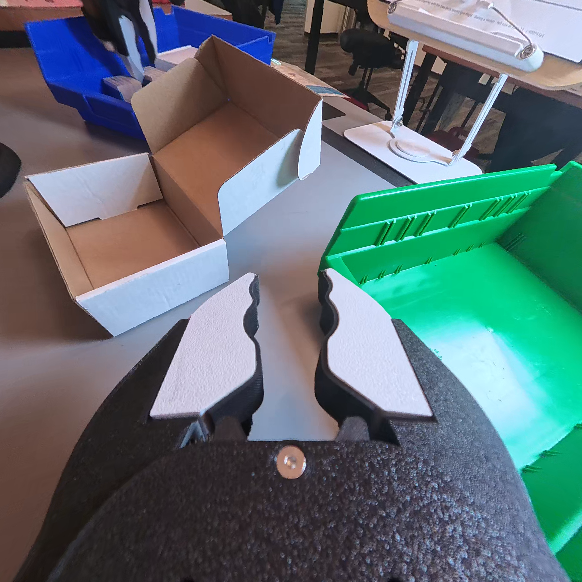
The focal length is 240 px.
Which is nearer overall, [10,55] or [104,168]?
[104,168]

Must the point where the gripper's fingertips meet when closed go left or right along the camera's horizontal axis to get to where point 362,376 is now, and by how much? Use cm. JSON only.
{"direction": "right", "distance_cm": 2.2}

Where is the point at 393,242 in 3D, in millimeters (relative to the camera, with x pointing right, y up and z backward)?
(94, 45, -225)

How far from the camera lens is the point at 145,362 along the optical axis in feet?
0.25

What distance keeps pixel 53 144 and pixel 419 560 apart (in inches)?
20.33

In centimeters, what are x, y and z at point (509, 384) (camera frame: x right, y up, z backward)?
(19.0, -8.1, -21.2)

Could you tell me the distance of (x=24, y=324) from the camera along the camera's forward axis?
0.19 metres

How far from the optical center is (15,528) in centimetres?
13.2

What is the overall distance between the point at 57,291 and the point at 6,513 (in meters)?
0.15

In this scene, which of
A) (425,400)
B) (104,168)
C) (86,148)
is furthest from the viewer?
(86,148)

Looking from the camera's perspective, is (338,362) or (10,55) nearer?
(338,362)

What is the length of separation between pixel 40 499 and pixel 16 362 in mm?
96

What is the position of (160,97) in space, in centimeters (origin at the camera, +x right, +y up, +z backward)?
(-12.3, 18.2, -23.0)

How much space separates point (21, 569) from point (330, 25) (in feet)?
19.94

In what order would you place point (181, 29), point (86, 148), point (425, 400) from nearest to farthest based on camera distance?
1. point (425, 400)
2. point (86, 148)
3. point (181, 29)

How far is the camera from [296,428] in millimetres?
175

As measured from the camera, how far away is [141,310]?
19.2cm

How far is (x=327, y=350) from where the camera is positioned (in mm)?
80

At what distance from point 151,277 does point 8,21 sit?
764 millimetres

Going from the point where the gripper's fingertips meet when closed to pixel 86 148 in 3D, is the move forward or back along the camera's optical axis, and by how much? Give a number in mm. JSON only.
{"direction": "forward", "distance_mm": 195}

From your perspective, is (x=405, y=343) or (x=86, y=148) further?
(x=86, y=148)

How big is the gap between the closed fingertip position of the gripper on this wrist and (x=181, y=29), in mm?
629

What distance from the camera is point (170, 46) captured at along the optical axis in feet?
1.54

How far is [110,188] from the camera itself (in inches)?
9.91

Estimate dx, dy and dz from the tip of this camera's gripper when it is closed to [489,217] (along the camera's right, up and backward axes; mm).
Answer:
(217, 72, -122)

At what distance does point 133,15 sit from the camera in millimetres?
356

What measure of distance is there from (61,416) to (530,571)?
0.23 metres
